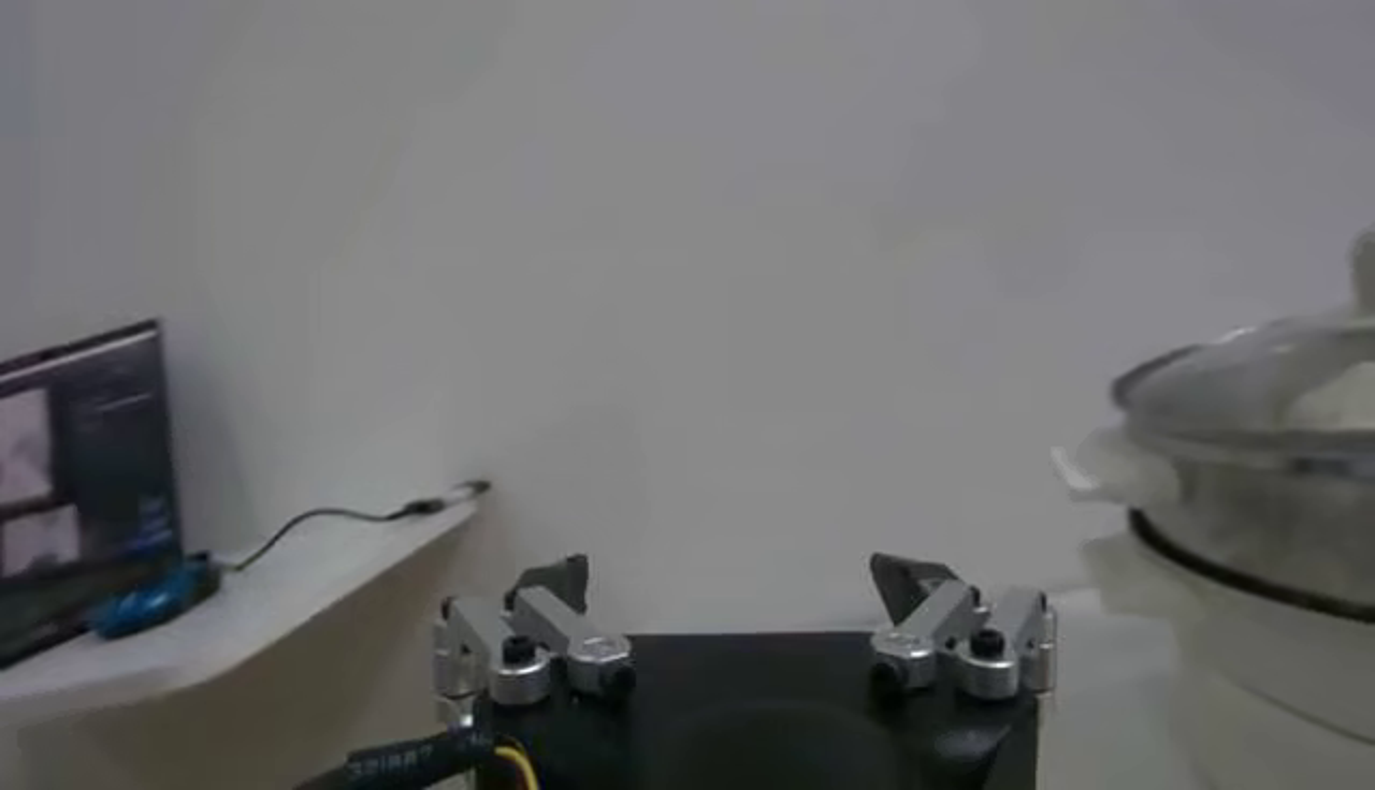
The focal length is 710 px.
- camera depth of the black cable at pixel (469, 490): 27.1in.
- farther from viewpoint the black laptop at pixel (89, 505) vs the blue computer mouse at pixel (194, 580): The black laptop.
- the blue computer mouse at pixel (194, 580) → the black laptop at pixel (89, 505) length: 13.0in.
